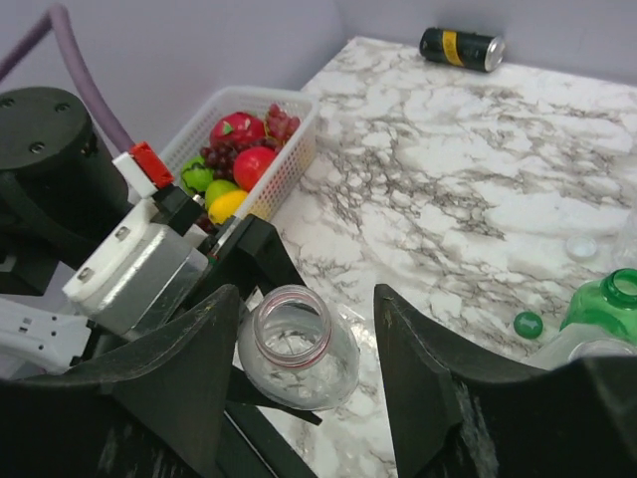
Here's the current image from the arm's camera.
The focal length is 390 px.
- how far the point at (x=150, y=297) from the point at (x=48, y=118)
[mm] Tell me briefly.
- ~111 millimeters
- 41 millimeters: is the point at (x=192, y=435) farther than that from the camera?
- yes
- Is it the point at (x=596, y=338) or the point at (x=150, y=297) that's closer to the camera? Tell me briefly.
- The point at (x=150, y=297) is closest.
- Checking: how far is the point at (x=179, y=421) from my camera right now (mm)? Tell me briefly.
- 86 millimeters, roughly.
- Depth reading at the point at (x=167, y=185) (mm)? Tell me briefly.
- Roughly 156 millimeters from the viewpoint.
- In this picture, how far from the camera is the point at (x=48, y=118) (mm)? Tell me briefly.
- Roughly 183 millimeters from the viewpoint.
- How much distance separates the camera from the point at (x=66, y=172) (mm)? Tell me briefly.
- Close to 180 millimeters.
